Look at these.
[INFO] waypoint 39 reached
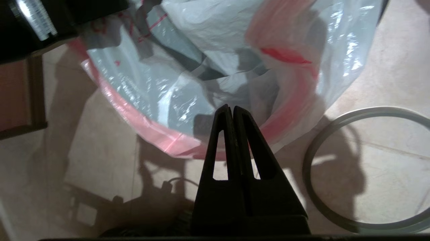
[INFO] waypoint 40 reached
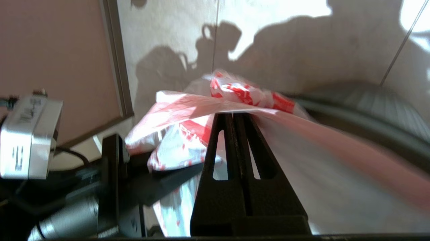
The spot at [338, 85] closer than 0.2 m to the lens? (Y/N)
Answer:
N.
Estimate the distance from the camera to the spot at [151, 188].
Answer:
~0.189 m.
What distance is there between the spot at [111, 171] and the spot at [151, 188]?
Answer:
~0.036 m.
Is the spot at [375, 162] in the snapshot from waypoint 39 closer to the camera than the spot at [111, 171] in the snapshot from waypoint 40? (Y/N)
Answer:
N.
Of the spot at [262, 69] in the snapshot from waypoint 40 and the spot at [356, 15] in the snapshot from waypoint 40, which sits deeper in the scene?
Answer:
The spot at [262, 69] in the snapshot from waypoint 40.
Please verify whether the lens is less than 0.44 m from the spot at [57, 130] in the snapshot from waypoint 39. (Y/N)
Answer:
N.
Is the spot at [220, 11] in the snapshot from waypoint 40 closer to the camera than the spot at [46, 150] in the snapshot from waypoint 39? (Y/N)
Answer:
Y.
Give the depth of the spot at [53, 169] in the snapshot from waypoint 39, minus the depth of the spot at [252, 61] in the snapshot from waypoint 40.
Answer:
0.247 m.
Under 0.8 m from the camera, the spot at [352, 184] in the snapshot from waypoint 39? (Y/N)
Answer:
Y.
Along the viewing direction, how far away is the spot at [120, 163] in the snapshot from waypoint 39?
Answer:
~0.582 m.
